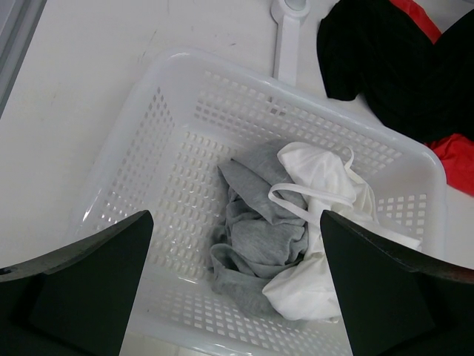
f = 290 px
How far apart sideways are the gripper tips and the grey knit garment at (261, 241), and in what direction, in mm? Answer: Right: 23 millimeters
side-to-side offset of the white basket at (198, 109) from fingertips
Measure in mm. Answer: Left: 49 millimeters
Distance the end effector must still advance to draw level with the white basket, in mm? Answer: 213 millimeters
